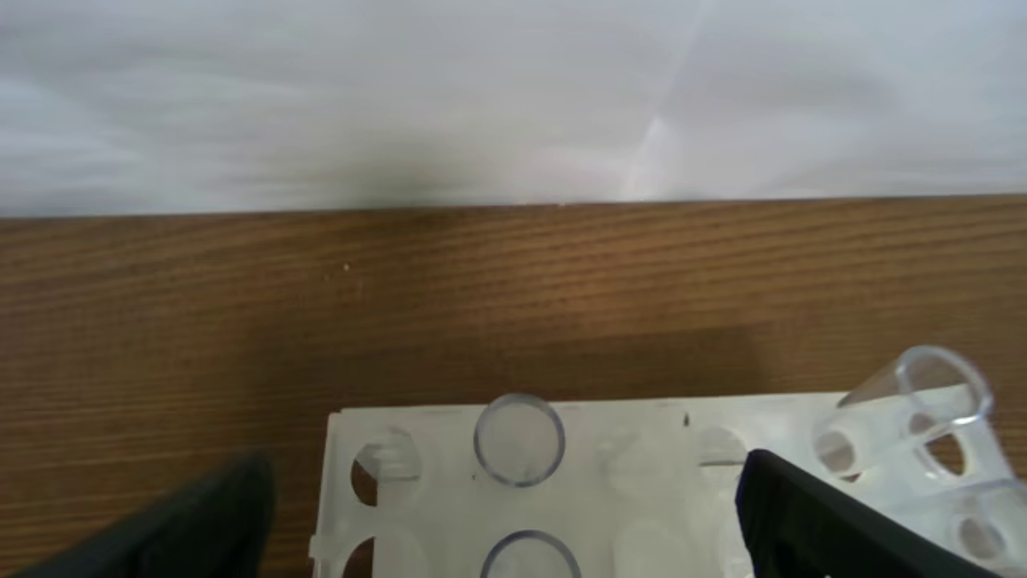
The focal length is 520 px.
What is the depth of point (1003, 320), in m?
0.267
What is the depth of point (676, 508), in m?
0.129
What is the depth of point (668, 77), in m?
0.226
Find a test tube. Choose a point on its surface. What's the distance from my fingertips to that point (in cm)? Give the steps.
Where the fingertips would meet: at (503, 483), depth ≈ 9.6 cm
Test tube: at (519, 427), depth ≈ 13.4 cm
Forward = object depth - fingertip depth = 13.4 - 9.6 = 3.8 cm
Right of the fingertips ≈ 0.4 cm
Down from the fingertips ≈ 0.0 cm
Distance = √(forward² + right² + down²) = √(3.8² + 0.4² + 0.0²) = 3.8 cm
